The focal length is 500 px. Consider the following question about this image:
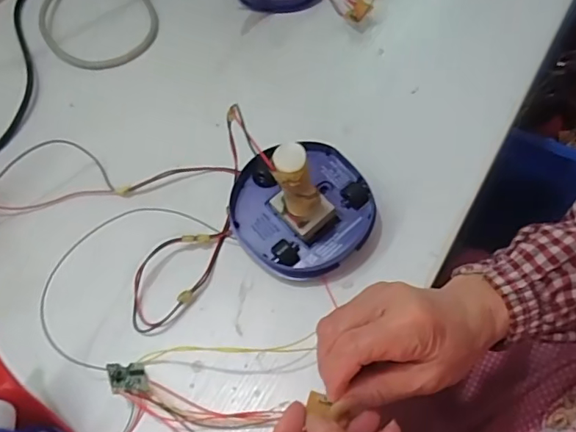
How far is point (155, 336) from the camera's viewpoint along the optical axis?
14.69 inches

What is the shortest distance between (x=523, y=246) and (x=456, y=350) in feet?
0.328

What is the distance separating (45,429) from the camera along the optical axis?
1.048 feet

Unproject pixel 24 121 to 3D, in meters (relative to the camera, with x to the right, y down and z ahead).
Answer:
(-0.260, -0.094, 0.501)

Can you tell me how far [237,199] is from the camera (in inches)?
15.78

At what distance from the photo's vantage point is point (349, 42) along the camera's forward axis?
518 millimetres

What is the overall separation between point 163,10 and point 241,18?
0.283ft

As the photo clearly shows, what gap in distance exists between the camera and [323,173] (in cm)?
40.3

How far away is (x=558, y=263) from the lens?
32.4 centimetres

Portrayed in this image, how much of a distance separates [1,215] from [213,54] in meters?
0.251

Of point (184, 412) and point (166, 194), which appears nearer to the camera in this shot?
point (184, 412)

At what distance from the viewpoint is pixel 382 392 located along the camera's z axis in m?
0.294

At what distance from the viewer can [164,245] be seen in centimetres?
39.5

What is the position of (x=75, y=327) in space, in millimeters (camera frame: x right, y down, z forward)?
(-160, 84, 384)

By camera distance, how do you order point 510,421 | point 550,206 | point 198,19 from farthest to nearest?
point 550,206
point 198,19
point 510,421

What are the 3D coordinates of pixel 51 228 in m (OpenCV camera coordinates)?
(-0.202, 0.010, 0.432)

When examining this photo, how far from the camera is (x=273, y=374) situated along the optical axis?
0.348m

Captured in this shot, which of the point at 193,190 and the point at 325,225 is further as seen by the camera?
the point at 193,190

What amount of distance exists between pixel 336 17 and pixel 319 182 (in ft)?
0.744

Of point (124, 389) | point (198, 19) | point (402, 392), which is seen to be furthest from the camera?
point (198, 19)

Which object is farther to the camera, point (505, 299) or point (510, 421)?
point (510, 421)

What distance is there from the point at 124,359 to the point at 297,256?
14.6cm

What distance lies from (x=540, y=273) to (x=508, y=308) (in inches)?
1.30
